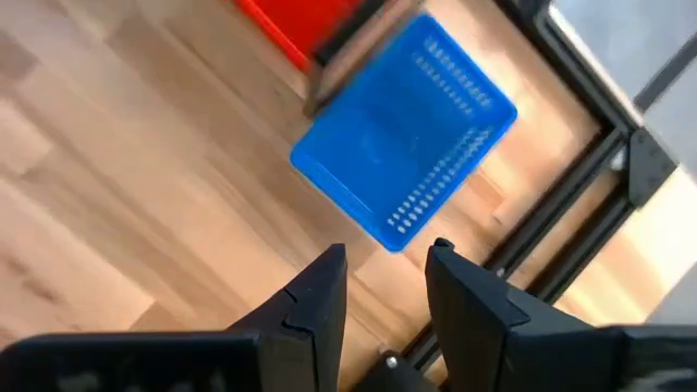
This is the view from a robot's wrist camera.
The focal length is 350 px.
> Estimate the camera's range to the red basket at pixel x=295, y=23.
Measured from the camera, the red basket at pixel x=295, y=23 is 31.1 cm away.
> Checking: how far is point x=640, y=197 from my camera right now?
Point x=640, y=197 is at a depth of 37.2 cm.
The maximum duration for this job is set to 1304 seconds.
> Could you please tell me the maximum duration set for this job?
The maximum duration for this job is 1304 seconds.
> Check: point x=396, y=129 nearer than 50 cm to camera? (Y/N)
Y
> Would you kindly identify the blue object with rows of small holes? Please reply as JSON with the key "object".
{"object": "plastic basket"}
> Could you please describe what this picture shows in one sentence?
A black gripper is held over a wooden surface with a blue plastic basket, part of a red object beside it, and a black metal frame on the right.
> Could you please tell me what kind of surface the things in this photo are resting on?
A light wooden surface
